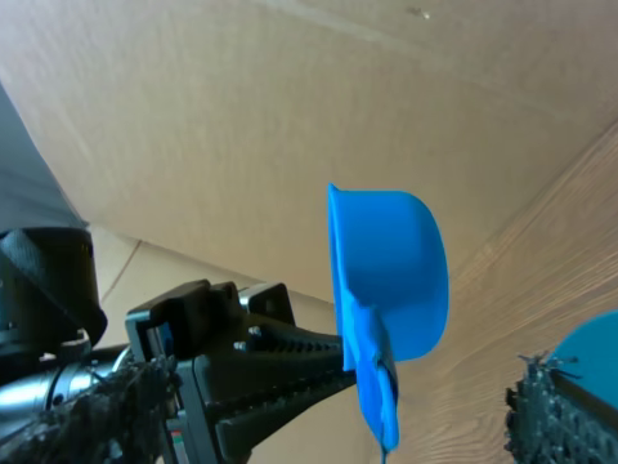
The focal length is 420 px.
Q: The spot at column 442, row 329 — depth? (in cm) Round it. Spell it out.
A: seventeen centimetres
Q: What depth would a depth sensor at the camera report for the spot at column 27, row 342? (in cm) Round it. Spell it out.
A: twenty-two centimetres
Q: Tell me the distance from the viewpoint to the spot at column 296, row 441. (in cm) Round it. Spell it out.
A: ninety-one centimetres
